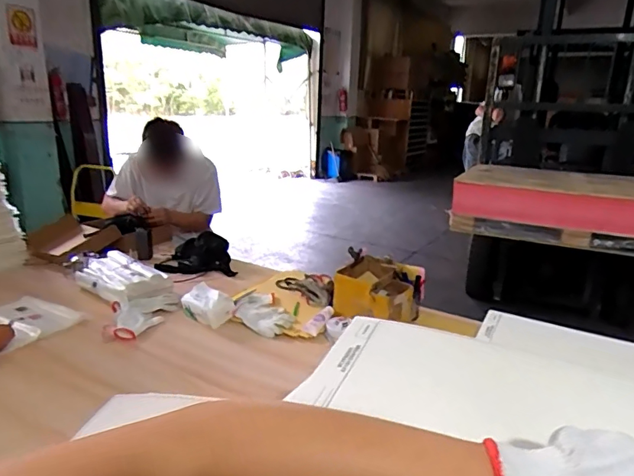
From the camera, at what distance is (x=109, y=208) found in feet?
7.570

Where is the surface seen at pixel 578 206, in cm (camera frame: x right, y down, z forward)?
(123.9, -14.7, 221.7)

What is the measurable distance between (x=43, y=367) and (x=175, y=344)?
329 mm

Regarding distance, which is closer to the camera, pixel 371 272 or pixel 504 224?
pixel 371 272

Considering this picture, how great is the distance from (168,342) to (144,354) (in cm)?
7.0

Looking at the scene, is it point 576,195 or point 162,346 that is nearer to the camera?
point 162,346

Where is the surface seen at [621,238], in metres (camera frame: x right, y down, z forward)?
(1.403, 0.001, 2.155)

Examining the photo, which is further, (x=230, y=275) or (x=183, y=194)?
(x=183, y=194)

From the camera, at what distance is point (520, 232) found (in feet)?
7.858

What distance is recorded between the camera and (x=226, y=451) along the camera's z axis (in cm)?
29.0

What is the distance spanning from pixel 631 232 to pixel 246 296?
1784mm

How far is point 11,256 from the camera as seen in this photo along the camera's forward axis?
177.6 centimetres

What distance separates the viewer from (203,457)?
287 mm

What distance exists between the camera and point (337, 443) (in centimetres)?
30.0

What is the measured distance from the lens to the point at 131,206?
213.4 centimetres

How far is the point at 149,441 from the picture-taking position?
28.7 cm

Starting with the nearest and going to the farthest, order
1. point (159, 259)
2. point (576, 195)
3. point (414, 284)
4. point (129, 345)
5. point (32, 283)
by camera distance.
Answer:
point (129, 345)
point (414, 284)
point (32, 283)
point (159, 259)
point (576, 195)

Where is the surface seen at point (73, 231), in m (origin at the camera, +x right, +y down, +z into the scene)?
(-1.053, -0.027, 2.026)

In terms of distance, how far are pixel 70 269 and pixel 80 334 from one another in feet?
1.489

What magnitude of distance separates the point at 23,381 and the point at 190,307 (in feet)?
1.488

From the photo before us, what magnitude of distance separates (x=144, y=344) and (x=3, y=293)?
0.645 m

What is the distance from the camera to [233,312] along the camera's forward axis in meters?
1.424

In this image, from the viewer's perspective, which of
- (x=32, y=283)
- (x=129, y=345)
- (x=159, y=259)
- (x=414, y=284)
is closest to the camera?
(x=129, y=345)
